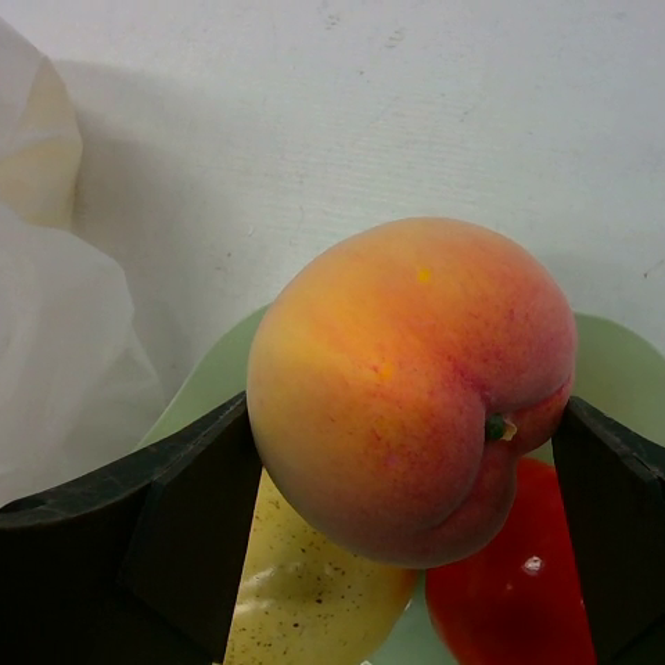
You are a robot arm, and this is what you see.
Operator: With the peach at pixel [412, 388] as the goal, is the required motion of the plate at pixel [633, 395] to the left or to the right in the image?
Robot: left
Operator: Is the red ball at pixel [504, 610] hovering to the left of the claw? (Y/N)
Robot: N.
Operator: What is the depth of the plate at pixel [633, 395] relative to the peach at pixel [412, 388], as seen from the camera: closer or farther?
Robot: farther
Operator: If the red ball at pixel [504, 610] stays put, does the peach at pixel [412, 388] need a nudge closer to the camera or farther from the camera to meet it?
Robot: farther
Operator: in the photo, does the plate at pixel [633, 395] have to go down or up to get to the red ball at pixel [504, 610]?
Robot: down
